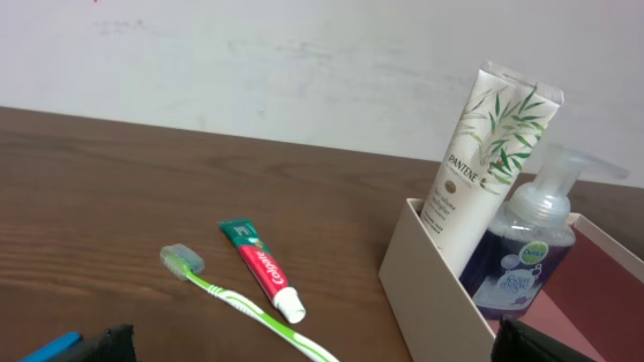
Is the tube seen at (514, 104) located on the left relative to the gripper in this image? Return a boolean.
false
Is the toothbrush seen at (182, 261) located on the left relative to the gripper in this image? Return a boolean.
true
Is the toothpaste seen at (239, 229) located on the left relative to the gripper in this image? Return a boolean.
true
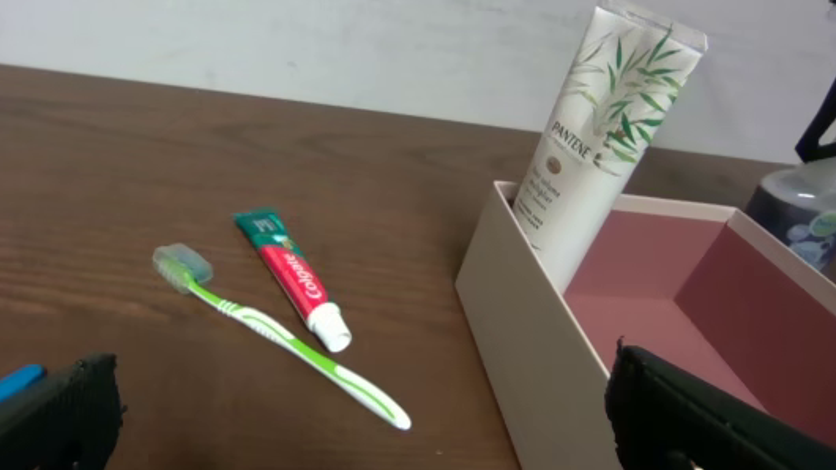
Is the tube seen at (639, 52) located on the left relative to the gripper in this image? Return a boolean.
false
Is the toothbrush seen at (183, 267) located on the left relative to the gripper in this image? Return a boolean.
true
Is the toothpaste seen at (261, 224) located on the left relative to the gripper in this image? Return a boolean.
true
